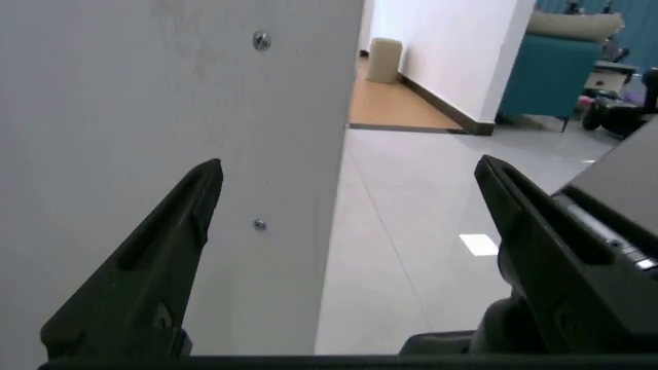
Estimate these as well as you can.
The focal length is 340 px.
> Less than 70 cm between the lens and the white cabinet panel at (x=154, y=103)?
yes
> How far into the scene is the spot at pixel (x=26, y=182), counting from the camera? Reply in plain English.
The camera sees the spot at pixel (x=26, y=182) at a depth of 29.0 cm.
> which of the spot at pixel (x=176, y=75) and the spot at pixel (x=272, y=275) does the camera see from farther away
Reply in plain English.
Of the pair the spot at pixel (x=176, y=75) and the spot at pixel (x=272, y=275), the one farther out is the spot at pixel (x=272, y=275).
